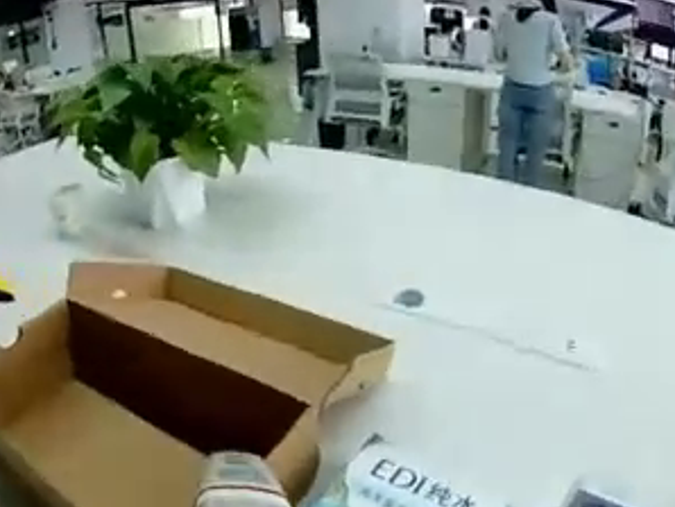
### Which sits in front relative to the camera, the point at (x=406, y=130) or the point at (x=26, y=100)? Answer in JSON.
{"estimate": "point at (x=406, y=130)"}

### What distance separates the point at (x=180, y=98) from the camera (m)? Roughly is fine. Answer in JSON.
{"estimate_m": 0.7}

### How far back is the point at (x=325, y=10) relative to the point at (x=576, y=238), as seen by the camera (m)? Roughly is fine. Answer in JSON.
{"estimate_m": 4.2}

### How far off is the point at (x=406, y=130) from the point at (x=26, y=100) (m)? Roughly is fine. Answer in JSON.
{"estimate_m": 4.0}

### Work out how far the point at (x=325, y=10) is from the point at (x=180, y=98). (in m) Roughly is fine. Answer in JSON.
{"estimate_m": 5.0}

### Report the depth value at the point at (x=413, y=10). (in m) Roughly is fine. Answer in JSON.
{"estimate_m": 4.9}

